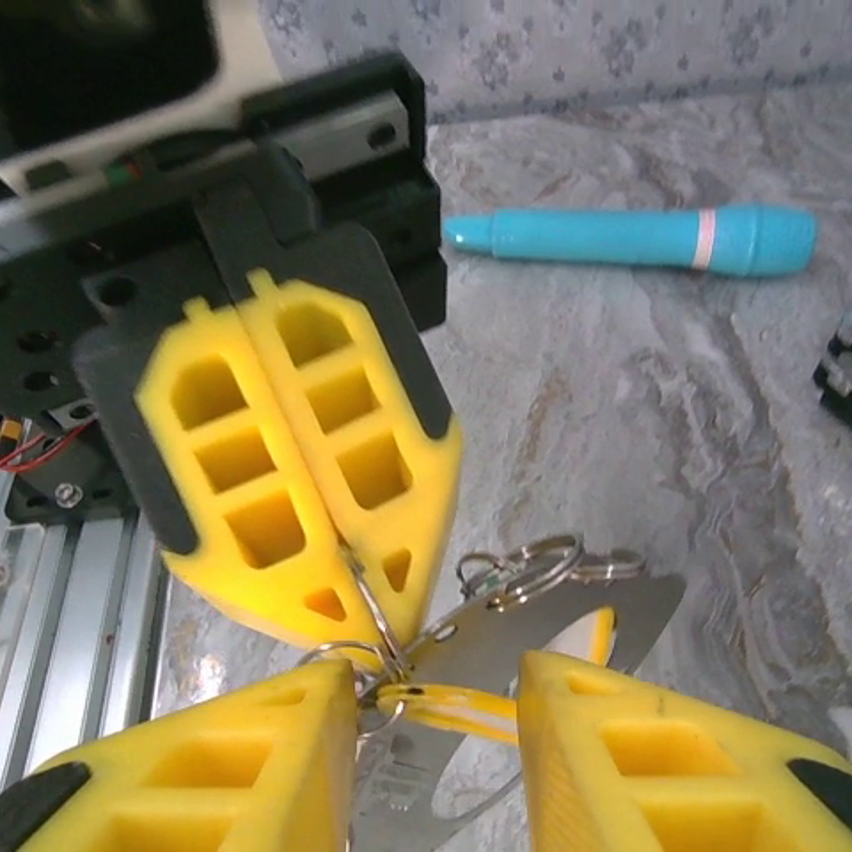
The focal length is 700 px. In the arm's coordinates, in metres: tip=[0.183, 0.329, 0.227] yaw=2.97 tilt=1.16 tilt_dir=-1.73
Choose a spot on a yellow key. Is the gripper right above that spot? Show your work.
Yellow key: at (446, 700)
Where the gripper would land: (441, 730)
Gap right in the picture ~ 0.001 m
Gap up in the picture ~ 0.004 m
Picture right, in the arm's axes = (cos(yaw), sin(yaw)) = (cos(2.97), sin(2.97)) = (-0.985, 0.171)
Picture up, in the arm's axes = (-sin(yaw), cos(yaw)) = (-0.171, -0.985)
Move = gap right * picture right + gap up * picture up = 0.001 * (-0.985, 0.171) + 0.004 * (-0.171, -0.985) = (-0.002, -0.004) m
Goal = tip + move = (0.183, 0.329) + (-0.002, -0.004) = (0.181, 0.325) m
Distance to move = sqrt((-0.002)**2 + (-0.004)**2) = 0.004 m
Lined up (within 0.02 m)? 0.004 < 0.02, so yes
